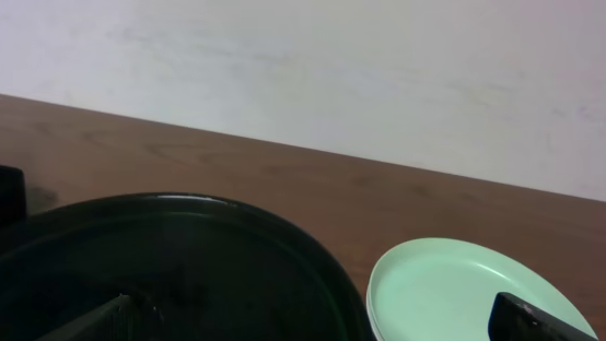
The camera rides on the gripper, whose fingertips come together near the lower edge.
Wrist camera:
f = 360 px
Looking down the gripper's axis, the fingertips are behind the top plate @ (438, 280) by 0.203 meters.
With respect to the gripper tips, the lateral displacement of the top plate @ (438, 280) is 0.123 meters right.
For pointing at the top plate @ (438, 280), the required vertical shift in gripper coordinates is down.
